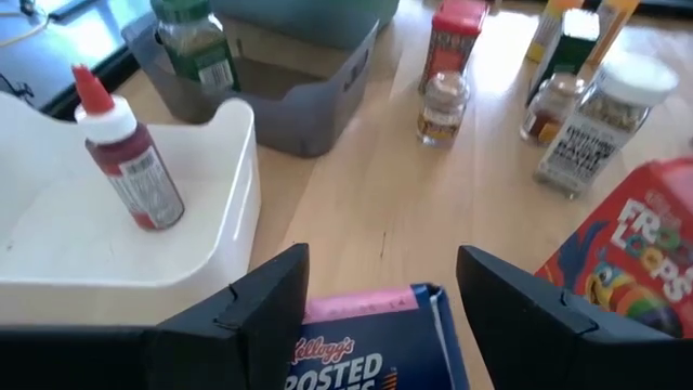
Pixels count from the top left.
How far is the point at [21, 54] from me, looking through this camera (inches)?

16.1 inches

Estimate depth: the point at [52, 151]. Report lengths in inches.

10.5 inches

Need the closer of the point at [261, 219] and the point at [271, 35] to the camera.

The point at [261, 219]

